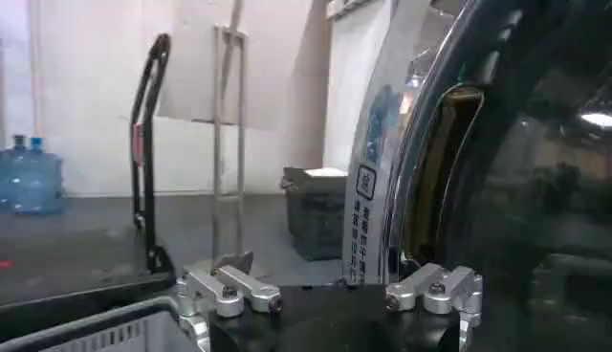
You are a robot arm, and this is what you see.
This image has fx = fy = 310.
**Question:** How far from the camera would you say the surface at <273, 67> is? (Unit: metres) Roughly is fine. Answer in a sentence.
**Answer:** From the viewpoint of this photo, the surface at <273, 67> is 1.41m away.

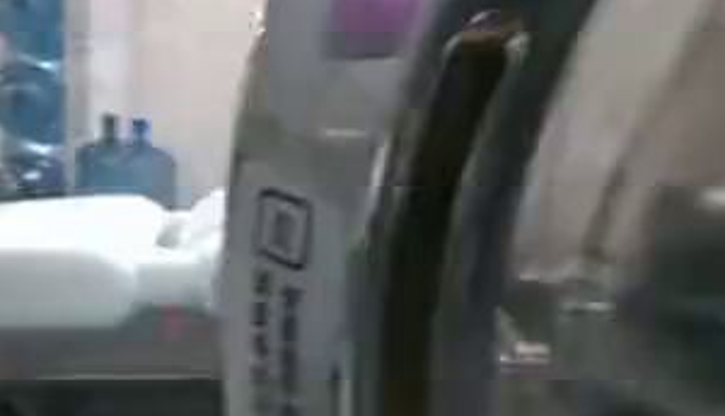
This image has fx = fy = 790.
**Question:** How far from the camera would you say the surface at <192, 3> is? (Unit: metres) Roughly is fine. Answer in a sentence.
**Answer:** From the viewpoint of this photo, the surface at <192, 3> is 3.26m away.

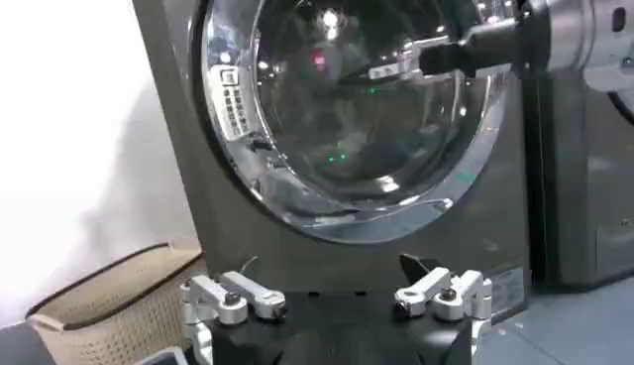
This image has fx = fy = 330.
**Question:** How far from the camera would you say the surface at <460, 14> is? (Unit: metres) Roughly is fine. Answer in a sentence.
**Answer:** From the viewpoint of this photo, the surface at <460, 14> is 0.54m away.

